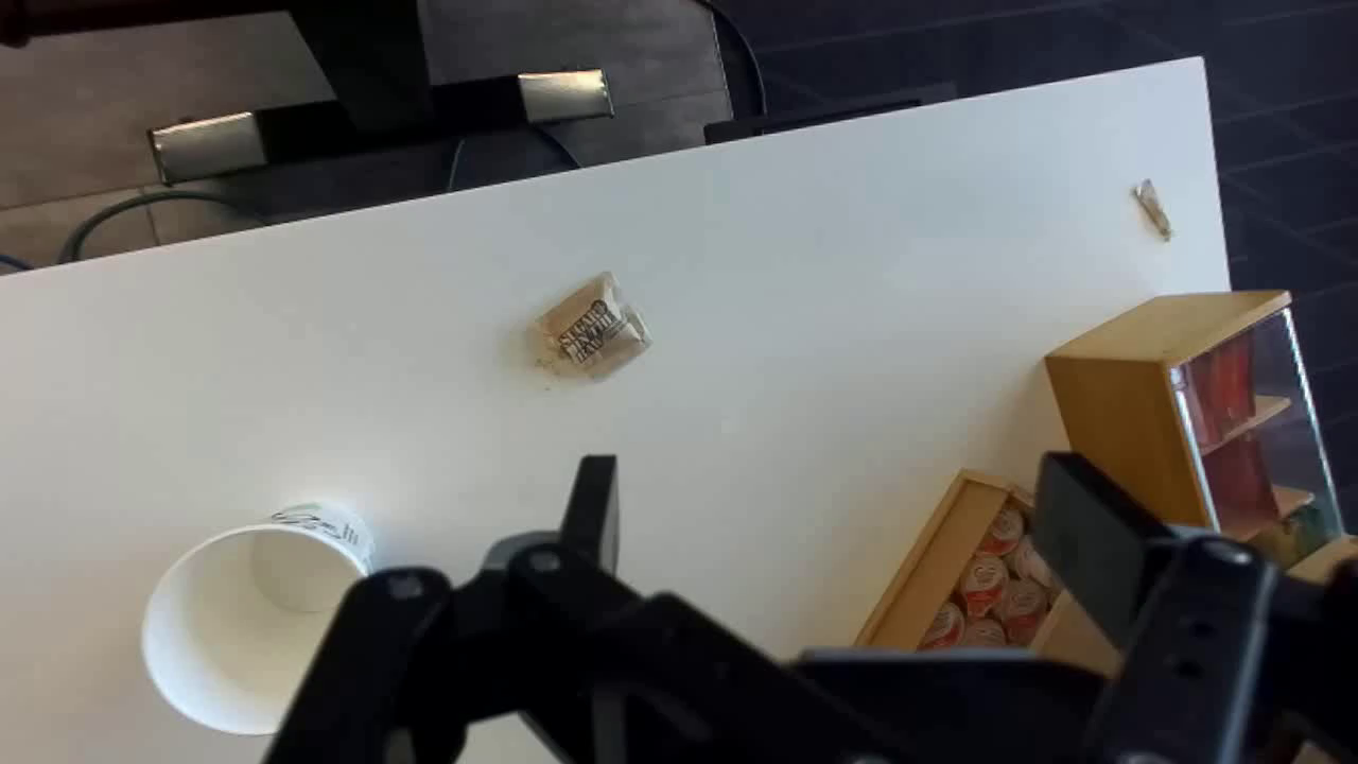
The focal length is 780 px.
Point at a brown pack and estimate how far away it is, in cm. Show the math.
Position in the image: (591, 331)
Opposite edges: (541, 366), (630, 307)
Span in pixels = √((630 − 541)² + (366 − 307)²) = 107 px
True span ≈ 6.2 cm
Depth = focal length × true span / span in pixels = 780 × 6.2 / 107 = 45.2 cm
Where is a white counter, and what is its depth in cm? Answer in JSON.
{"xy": [850, 265], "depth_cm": 49.4}
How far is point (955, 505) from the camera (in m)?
0.52
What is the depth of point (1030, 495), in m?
0.49
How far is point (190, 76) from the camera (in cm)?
108.8
